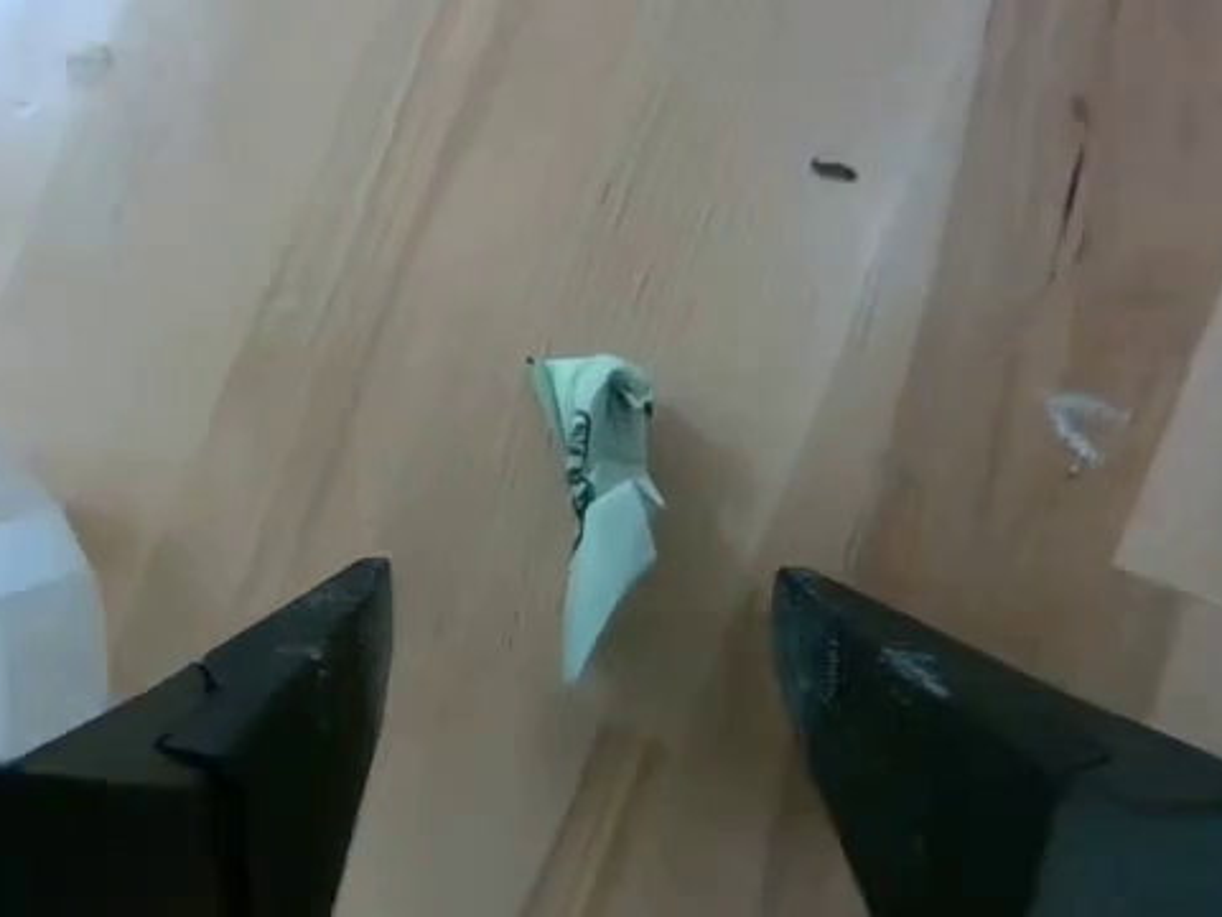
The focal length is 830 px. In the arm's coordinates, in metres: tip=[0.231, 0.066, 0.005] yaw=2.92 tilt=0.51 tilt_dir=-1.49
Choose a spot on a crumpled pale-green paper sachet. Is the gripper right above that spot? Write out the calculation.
Crumpled pale-green paper sachet: pixel (604, 497)
Spot straight below the gripper: (600, 608)
Error right in the picture ~ 0.001 m
Error up in the picture ~ 0.016 m
Picture right, in the arm's axes = (cos(yaw), sin(yaw)) = (cos(2.92), sin(2.92)) = (-0.976, 0.220)
Picture up, in the arm's axes = (-sin(yaw), cos(yaw)) = (-0.220, -0.976)
Move = error right * picture right + error up * picture up = 0.001 * (-0.976, 0.220) + 0.016 * (-0.220, -0.976) = (-0.004, -0.015) m
Goal = tip + move = (0.231, 0.066) + (-0.004, -0.015) = (0.227, 0.051) m
Distance to move = sqrt((-0.004)**2 + (-0.015)**2) = 0.016 m
Lined up (within 0.02 m)? 0.016 < 0.02, so yes
